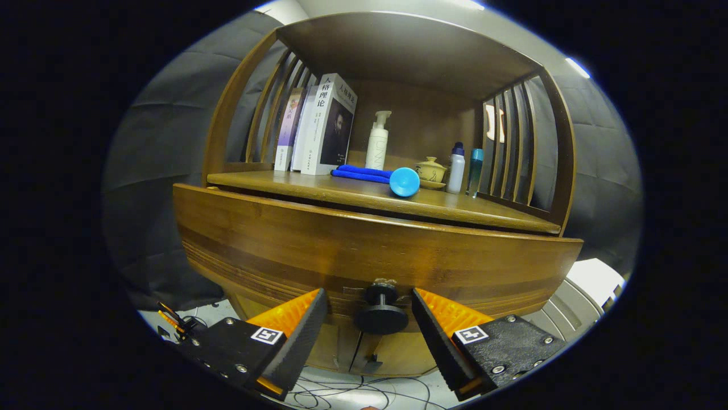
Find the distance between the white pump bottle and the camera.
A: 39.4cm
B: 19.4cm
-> A
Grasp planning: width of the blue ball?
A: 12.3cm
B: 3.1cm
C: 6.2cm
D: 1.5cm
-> B
